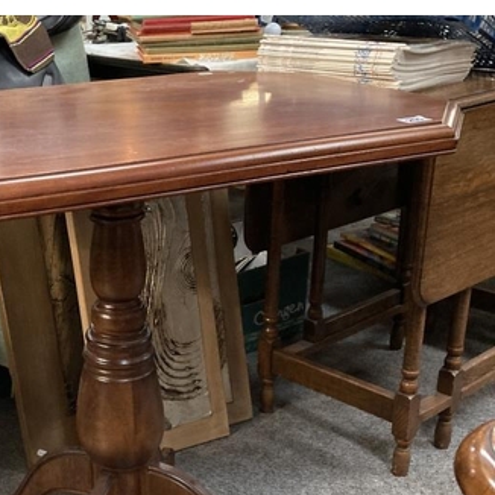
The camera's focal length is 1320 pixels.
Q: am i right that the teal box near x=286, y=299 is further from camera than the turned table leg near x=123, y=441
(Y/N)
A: Y
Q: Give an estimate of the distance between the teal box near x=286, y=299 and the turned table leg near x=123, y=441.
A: ~3.6 feet
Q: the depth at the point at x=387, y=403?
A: ~8.9 feet
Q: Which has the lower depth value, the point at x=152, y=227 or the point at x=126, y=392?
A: The point at x=126, y=392
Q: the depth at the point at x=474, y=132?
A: ~8.2 feet
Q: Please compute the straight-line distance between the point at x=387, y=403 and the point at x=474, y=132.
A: ~1.9 feet
